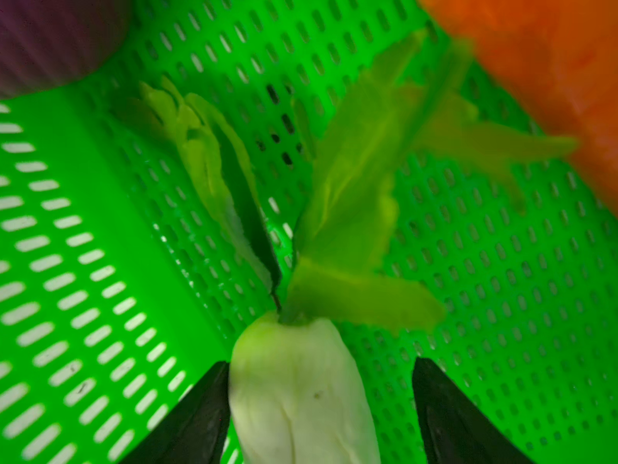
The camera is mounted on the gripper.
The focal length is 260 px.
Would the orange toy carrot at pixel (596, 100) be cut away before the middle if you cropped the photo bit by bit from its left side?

No

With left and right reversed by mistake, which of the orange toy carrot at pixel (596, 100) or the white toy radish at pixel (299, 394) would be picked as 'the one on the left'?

The orange toy carrot

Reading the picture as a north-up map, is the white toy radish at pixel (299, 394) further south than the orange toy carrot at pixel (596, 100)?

Yes

